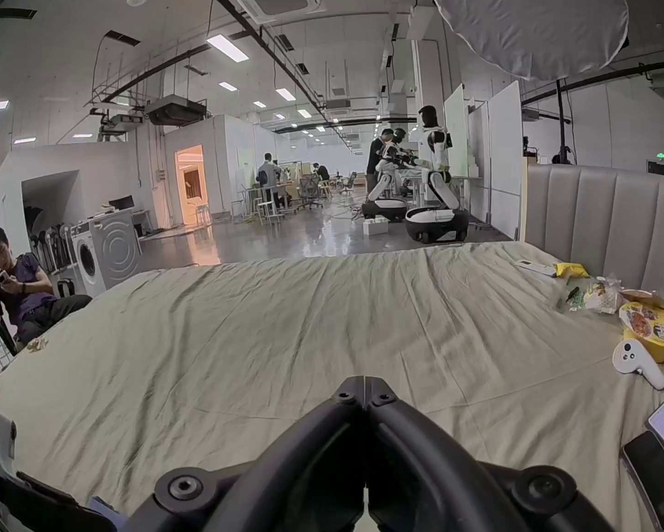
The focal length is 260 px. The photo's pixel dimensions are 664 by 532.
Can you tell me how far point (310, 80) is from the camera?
21.102 ft

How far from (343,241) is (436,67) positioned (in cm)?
473.0

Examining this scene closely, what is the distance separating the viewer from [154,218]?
6.056 m

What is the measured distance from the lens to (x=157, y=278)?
3.387ft

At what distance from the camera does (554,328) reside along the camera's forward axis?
393mm

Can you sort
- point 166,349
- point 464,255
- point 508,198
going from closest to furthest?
point 166,349 → point 464,255 → point 508,198

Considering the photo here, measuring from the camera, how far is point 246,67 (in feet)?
17.563

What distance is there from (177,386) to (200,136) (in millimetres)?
7599

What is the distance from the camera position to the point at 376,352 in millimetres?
451

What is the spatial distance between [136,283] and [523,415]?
1393 mm

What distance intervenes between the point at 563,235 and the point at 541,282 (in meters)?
0.269

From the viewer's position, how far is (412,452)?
0.196 ft

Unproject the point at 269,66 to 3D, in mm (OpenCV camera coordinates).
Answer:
(-1814, -5164, 5466)

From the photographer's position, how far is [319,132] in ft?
21.438

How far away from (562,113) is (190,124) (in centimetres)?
799.6

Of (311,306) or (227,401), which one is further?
(311,306)

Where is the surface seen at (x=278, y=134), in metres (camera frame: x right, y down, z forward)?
(-1.575, -3.684, 6.705)

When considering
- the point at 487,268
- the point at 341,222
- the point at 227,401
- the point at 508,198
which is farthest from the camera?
the point at 341,222

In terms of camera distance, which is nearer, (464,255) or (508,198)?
(464,255)

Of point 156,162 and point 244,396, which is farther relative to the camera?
point 156,162

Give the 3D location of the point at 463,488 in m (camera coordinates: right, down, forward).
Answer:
(0.028, 0.052, 0.040)

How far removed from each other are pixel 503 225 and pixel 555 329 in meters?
2.765

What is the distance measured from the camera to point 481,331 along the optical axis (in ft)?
1.477
